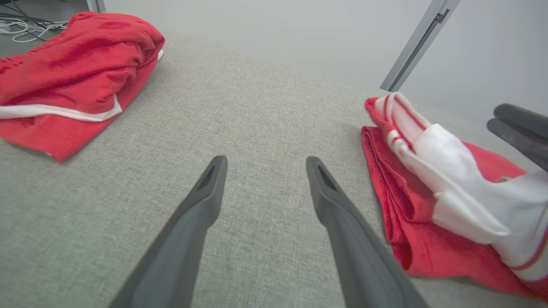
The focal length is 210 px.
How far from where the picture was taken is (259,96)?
9.98 inches

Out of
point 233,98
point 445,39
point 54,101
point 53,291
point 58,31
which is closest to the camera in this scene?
point 53,291

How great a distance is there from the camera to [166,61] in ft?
0.910

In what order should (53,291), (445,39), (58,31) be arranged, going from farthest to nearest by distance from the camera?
(58,31)
(445,39)
(53,291)

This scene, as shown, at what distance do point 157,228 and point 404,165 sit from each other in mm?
188

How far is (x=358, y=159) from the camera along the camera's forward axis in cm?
20.7

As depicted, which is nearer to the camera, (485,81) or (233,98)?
(233,98)

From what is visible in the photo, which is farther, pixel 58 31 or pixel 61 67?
pixel 58 31

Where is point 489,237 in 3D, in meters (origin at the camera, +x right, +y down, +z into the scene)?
(0.133, 0.055, 0.122)

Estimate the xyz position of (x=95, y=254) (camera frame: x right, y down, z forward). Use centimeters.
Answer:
(-10.4, 6.2, 11.7)

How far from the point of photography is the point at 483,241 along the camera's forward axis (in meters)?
0.127

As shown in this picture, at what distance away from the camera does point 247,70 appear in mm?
301

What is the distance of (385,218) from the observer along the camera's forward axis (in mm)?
158

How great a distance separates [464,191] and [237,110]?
0.200m

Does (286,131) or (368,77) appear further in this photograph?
(368,77)

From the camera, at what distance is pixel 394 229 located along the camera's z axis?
0.485 feet

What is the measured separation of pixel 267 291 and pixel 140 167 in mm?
125

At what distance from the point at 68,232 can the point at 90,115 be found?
0.309 feet

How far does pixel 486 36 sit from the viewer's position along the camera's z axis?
520 millimetres

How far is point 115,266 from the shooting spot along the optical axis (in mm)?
115

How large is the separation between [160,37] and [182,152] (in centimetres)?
13.9

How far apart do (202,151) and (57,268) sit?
0.112m

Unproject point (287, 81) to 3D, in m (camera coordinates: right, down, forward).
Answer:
(0.020, -0.097, 0.302)
